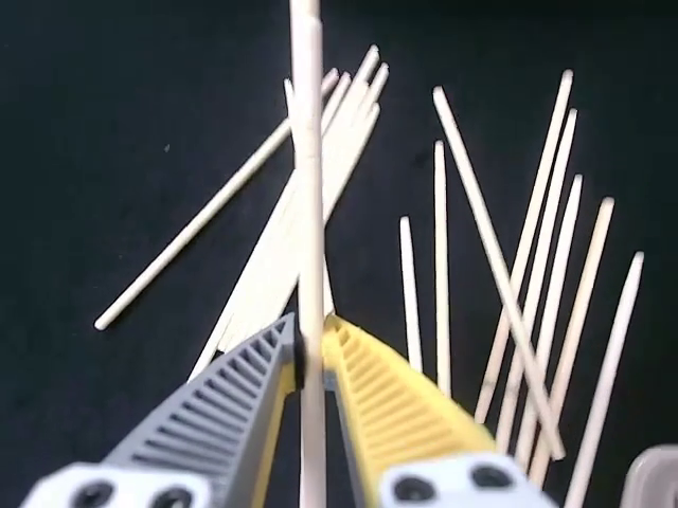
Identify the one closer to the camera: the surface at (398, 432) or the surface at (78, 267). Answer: The surface at (398, 432).
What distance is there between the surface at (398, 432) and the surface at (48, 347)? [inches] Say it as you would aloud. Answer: Nine inches.
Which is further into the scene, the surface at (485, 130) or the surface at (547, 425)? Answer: The surface at (485, 130).
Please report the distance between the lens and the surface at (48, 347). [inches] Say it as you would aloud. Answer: Ten inches.
